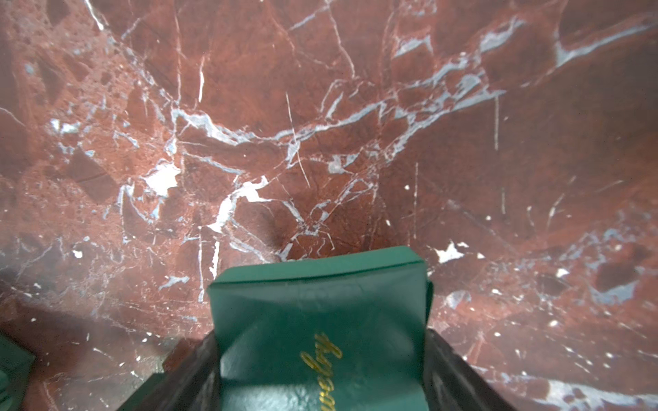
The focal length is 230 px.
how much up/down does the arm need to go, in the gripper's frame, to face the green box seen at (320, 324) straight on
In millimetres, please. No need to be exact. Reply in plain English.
According to the wrist camera, the green box seen at (320, 324) sits relative to the claw's center line at 15 millimeters up.

